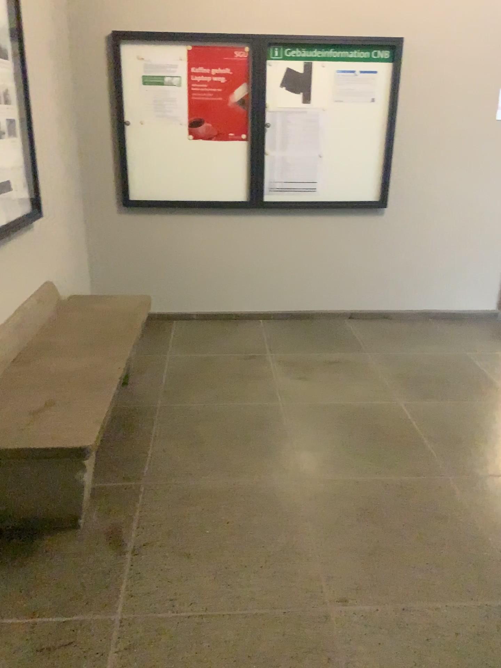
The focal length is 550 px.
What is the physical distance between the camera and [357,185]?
4.09m

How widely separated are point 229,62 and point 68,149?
1.23 m

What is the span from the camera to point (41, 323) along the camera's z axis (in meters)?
2.84

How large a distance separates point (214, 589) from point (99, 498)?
686 millimetres

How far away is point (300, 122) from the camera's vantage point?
3908mm

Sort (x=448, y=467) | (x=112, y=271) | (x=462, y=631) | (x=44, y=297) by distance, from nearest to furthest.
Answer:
(x=462, y=631) → (x=448, y=467) → (x=44, y=297) → (x=112, y=271)

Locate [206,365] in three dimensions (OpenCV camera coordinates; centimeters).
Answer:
(-28, 25, 356)

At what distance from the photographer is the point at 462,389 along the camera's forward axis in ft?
10.7

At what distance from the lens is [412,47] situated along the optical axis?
3783mm

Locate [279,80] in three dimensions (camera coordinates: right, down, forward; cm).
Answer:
(20, -169, 381)

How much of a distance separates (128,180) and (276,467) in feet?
7.99

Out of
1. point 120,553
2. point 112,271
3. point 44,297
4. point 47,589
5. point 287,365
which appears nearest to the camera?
point 47,589

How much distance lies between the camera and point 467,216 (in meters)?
4.20

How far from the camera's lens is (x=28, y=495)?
2.08 meters

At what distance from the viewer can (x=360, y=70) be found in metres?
3.81

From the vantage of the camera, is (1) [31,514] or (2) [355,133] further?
(2) [355,133]

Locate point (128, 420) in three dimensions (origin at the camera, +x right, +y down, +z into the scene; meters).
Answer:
(-0.63, 0.49, 2.88)

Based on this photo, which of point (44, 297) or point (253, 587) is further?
point (44, 297)

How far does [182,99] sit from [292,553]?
3.05 meters

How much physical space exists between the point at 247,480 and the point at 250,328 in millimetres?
1858

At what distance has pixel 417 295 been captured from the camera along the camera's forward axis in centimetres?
441

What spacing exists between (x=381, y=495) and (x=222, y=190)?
2531 mm

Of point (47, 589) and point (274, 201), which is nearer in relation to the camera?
point (47, 589)
